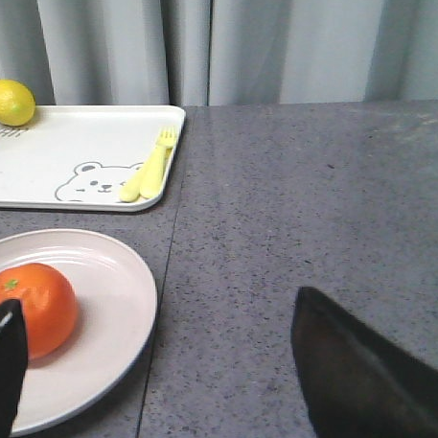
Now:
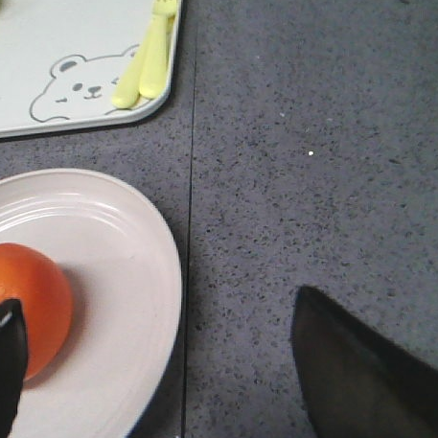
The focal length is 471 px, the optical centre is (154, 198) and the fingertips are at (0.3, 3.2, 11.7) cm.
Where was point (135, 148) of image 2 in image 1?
[131, 229]
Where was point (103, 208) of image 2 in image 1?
[104, 261]
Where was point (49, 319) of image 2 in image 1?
[61, 318]
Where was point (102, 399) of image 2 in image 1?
[87, 379]
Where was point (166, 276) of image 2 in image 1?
[144, 309]
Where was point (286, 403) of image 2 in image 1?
[215, 394]
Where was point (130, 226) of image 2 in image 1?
[122, 275]
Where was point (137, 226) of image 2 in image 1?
[128, 275]
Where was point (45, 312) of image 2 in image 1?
[60, 312]
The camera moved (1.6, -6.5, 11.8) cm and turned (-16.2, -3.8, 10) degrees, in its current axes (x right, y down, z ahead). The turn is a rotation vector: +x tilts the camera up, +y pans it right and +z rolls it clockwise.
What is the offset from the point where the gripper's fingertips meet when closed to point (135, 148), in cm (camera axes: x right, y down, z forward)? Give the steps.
In image 1: (131, 229)
Lens distortion: small
Corrected for the turn = (131, 229) rotated by (16.2, 3.8, -10) degrees = (156, 96)
Parallax in y = 96 - 148 = -52 px
Pixels from centre = 96 - 198 = -102 px
Depth = (focal length × move down - pixels from centre × move ahead) / parallax = (471 × (-6.5) - (-102) × 11.8) / (-52) = (-3061.5 - (-1203.6)) / (-52) = -1857.9 / (-52) = 35.7 cm
Right of the camera = (x - centre x) × depth / focal length = (135 - 154) × 35.7 / 471 = -1.4 cm
Down from the camera = (y - centre y) × depth / focal length = (148 - 198) × 35.7 / 471 = -3.8 cm
From the fingertips = (right, down, depth) - fingertips = (-1.4, -3.8, 35.7) - (0.3, 3.2, 11.7) = (-1.7, -7.0, 24.0) cm
If I closed now, would that point be between the fingertips? no
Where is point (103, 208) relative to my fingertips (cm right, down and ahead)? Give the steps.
In image 1: (104, 261)
Lens distortion: small
Corrected for the turn = (104, 261) rotated by (16.2, 3.8, -10) degrees = (135, 133)
Parallax in y = 133 - 208 = -75 px
Pixels from centre = 133 - 198 = -65 px
Depth = (focal length × move down - pixels from centre × move ahead) / parallax = (471 × (-6.5) - (-65) × 11.8) / (-75) = (-3061.5 - (-767)) / (-75) = -2294.5 / (-75) = 30.6 cm
Right of the camera = (x - centre x) × depth / focal length = (103 - 154) × 30.6 / 471 = -3.3 cm
Down from the camera = (y - centre y) × depth / focal length = (208 - 198) × 30.6 / 471 = 0.6 cm
From the fingertips = (right, down, depth) - fingertips = (-3.3, 0.6, 30.6) - (0.3, 3.2, 11.7) = (-3.6, -2.6, 18.9) cm
If I closed now, would that point be between the fingertips? no
